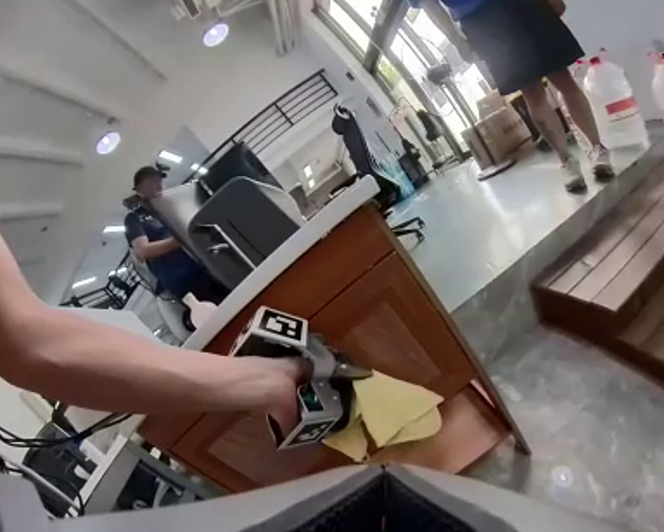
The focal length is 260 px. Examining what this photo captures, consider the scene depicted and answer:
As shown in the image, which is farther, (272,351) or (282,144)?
(282,144)

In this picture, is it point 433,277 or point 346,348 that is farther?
point 433,277

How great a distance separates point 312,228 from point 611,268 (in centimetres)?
87.0

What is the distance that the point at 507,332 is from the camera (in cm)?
78.8

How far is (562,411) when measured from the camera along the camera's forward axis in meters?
0.464

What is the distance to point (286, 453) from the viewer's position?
0.406 meters

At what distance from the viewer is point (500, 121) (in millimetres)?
2209

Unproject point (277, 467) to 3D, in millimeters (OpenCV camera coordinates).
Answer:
(-124, 377, 411)

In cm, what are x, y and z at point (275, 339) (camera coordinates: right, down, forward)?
(-6.2, 7.7, 27.6)

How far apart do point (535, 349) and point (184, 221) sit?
1740mm

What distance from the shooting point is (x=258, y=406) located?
0.229m

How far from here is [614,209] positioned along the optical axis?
2.339 ft

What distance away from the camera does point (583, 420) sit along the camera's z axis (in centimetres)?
40.0

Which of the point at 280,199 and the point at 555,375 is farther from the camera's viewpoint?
the point at 280,199

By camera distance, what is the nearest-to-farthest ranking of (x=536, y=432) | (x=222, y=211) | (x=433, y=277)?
1. (x=536, y=432)
2. (x=222, y=211)
3. (x=433, y=277)

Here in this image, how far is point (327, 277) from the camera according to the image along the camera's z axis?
1.191 ft

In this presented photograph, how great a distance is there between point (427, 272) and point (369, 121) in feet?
16.386

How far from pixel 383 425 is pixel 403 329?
15.0cm

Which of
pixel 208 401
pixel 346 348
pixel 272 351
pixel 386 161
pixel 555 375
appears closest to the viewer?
pixel 208 401

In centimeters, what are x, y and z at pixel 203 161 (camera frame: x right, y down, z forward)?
(-279.6, -232.9, 566.4)

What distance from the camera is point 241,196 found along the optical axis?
999 millimetres

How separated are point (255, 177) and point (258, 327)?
153.9 centimetres

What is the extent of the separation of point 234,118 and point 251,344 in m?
6.501
